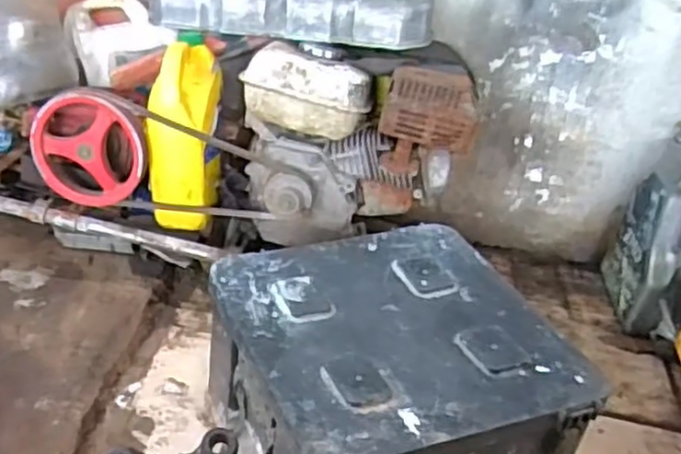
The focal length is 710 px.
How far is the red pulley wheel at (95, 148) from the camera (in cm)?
113.4
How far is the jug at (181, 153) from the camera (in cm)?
120.0
